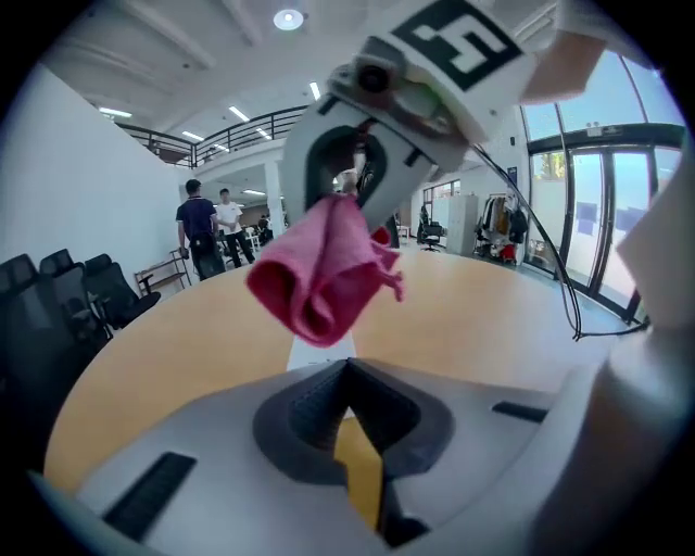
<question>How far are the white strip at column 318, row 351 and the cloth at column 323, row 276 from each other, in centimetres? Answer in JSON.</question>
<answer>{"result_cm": 15.0}</answer>
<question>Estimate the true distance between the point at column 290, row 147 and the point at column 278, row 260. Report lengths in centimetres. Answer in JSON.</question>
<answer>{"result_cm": 9.9}</answer>
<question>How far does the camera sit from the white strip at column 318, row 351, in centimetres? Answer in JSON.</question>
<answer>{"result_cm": 20.1}</answer>
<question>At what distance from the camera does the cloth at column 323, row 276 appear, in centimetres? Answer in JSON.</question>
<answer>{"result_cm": 8.8}</answer>
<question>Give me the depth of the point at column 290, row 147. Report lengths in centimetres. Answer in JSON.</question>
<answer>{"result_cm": 10.5}</answer>
